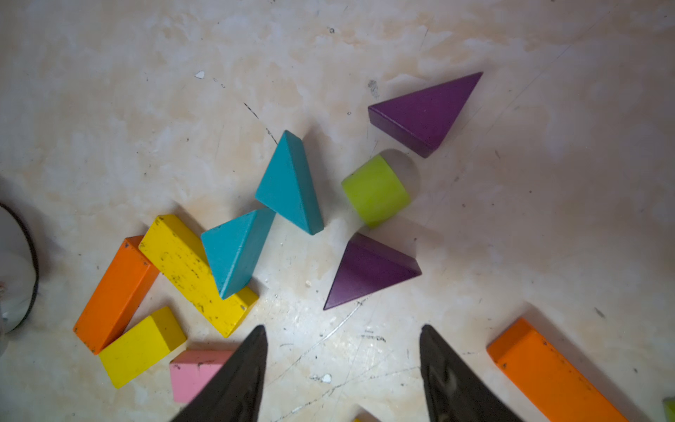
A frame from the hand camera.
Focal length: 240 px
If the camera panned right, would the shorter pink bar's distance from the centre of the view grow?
Yes.
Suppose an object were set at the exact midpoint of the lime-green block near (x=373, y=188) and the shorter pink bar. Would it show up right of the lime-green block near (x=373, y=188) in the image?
No.
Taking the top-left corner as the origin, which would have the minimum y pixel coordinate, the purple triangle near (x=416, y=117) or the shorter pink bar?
The purple triangle.
